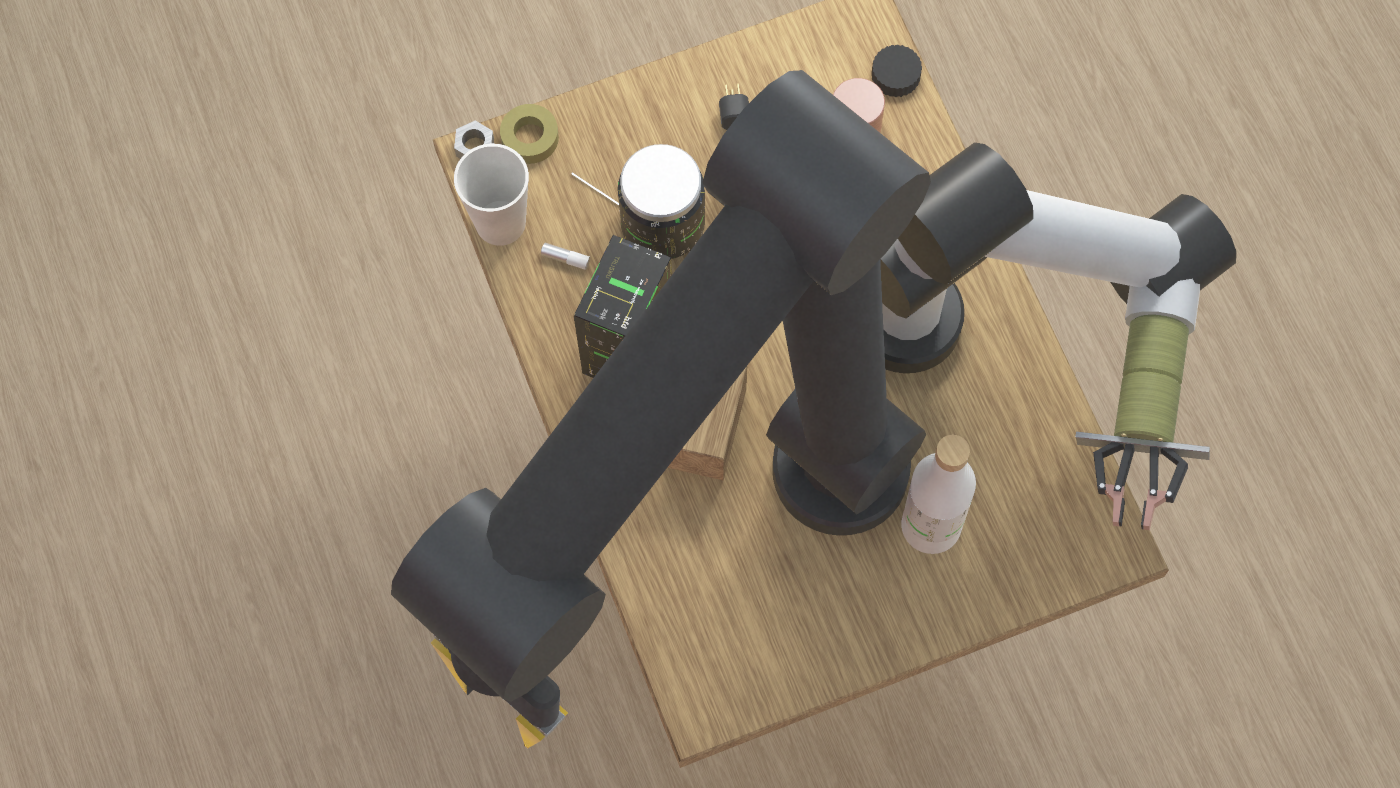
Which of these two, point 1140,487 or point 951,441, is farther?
point 1140,487

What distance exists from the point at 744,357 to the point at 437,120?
1.66 m

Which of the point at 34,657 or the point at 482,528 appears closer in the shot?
the point at 482,528

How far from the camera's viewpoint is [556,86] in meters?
3.20

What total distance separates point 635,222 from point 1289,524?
1.07 meters

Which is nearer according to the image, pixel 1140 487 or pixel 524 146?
pixel 524 146

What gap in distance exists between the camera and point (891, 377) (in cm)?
240.1

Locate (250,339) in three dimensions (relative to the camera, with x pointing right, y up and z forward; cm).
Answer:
(-58.7, 7.1, 307.4)

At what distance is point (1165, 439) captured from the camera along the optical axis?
7.331ft

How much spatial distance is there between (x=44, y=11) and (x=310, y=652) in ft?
3.27

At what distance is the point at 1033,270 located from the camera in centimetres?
310.0

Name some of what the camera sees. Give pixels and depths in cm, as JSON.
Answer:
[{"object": "cap", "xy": [896, 70], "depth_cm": 250.1}, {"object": "bottle", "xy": [939, 497], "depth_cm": 219.1}]

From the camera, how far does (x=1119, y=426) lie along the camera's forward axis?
224.7 cm

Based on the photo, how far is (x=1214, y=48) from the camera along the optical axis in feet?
10.54

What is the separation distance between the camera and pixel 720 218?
5.210 feet

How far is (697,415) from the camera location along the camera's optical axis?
1.61 metres

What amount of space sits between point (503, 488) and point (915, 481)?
35.90 inches

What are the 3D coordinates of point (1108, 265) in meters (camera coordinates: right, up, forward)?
(0.383, 0.120, 2.207)
